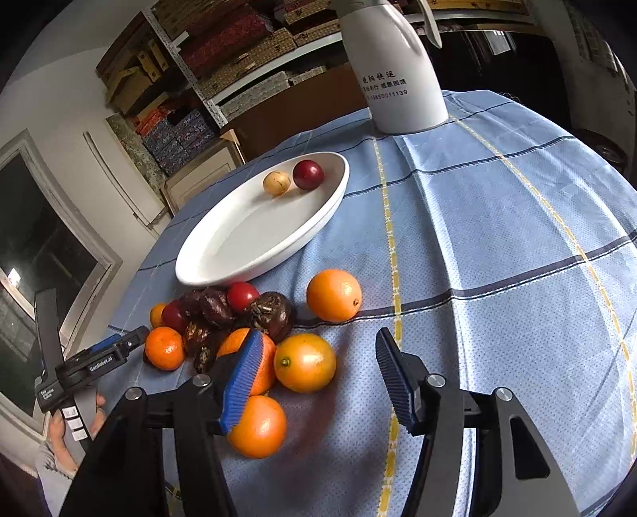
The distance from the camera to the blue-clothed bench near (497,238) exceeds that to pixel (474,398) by 0.083 m.
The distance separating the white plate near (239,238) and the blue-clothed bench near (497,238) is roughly 0.297 m.
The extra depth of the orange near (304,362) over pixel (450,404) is 0.071 m.
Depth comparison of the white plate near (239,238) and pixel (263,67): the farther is pixel (263,67).
